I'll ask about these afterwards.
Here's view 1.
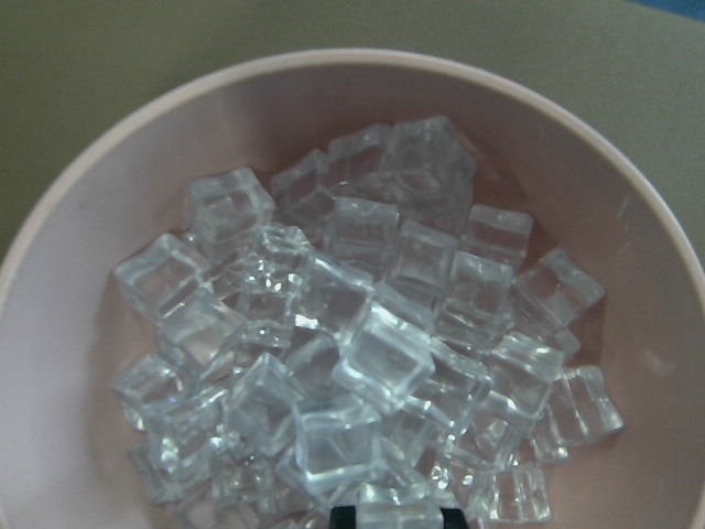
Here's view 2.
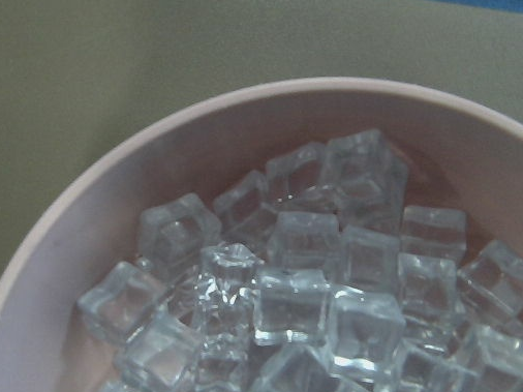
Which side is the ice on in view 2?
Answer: left
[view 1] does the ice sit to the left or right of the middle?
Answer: left
